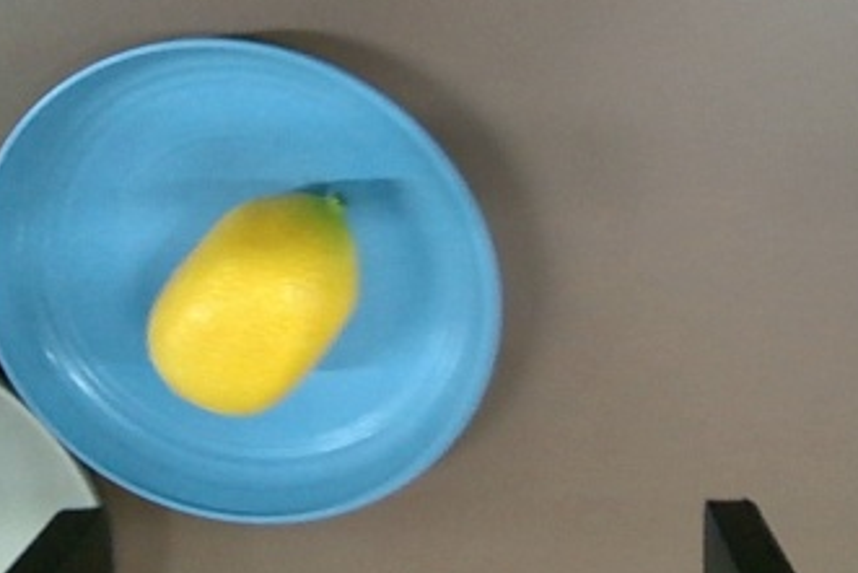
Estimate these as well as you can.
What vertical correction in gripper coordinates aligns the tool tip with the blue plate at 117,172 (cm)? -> 2.7 cm up
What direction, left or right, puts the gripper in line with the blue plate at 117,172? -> left
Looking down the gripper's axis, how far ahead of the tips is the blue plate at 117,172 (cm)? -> 22.0 cm
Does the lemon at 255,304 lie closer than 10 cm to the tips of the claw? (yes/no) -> no
